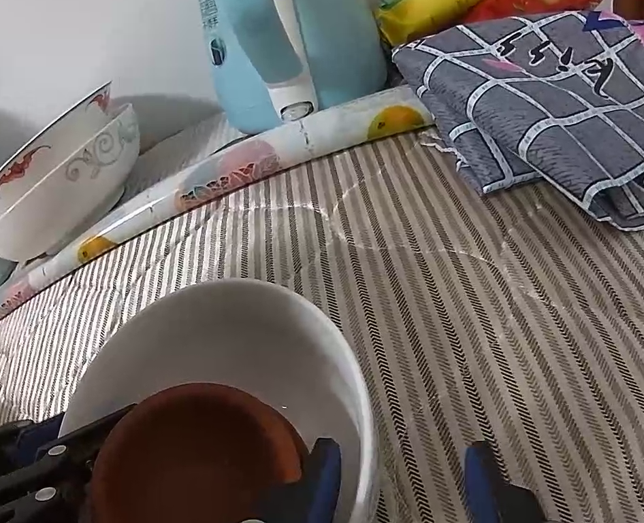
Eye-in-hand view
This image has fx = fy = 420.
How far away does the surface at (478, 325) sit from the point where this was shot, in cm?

17 cm.

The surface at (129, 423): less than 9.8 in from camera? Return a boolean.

True

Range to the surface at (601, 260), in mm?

171 mm.

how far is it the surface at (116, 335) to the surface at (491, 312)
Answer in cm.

16 cm.

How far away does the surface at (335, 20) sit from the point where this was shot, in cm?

28 cm.

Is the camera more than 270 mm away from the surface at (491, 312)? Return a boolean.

False

